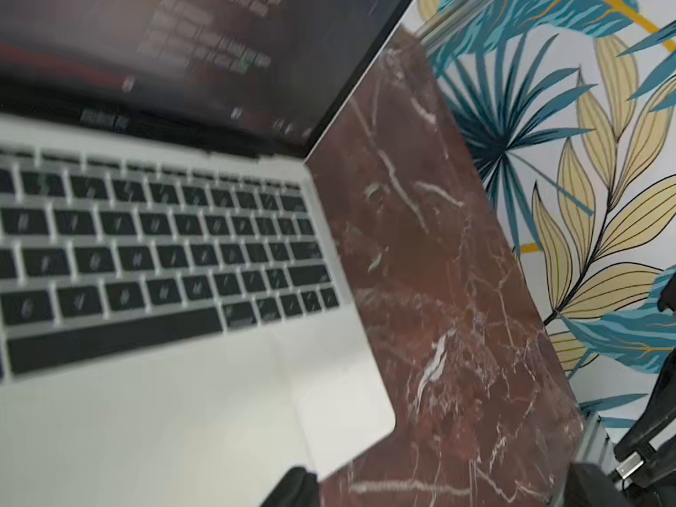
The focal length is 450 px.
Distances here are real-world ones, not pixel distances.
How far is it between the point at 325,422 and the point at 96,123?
0.21 metres

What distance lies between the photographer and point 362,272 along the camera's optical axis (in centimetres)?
40.9

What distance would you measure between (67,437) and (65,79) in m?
0.16

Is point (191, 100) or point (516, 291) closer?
point (191, 100)

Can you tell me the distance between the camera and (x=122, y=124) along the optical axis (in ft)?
0.94

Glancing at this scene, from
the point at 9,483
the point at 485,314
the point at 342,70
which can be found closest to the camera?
the point at 9,483

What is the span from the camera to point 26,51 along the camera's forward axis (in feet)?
0.77

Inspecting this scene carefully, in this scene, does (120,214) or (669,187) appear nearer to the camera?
(120,214)

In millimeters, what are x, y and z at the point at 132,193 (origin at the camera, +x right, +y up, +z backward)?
(-107, 32, -278)

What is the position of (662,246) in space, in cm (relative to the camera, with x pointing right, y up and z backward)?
(52.0, 0.8, -62.7)

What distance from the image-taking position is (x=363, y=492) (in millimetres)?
314

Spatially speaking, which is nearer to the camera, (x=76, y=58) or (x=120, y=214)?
(x=76, y=58)

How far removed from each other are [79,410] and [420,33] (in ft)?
2.76

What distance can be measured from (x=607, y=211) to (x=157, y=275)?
688mm

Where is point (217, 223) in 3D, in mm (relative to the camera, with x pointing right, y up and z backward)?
(-71, 19, -308)

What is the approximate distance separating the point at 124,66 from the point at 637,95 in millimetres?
723

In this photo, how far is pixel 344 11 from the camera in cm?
29.8

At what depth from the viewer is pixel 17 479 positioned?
200 mm

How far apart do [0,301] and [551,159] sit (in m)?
0.75

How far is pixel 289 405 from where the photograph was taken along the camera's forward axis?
0.953ft

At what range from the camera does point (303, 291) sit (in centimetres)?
33.8

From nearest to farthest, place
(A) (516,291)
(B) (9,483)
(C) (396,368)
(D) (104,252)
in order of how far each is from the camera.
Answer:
1. (B) (9,483)
2. (D) (104,252)
3. (C) (396,368)
4. (A) (516,291)

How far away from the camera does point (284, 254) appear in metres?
0.34
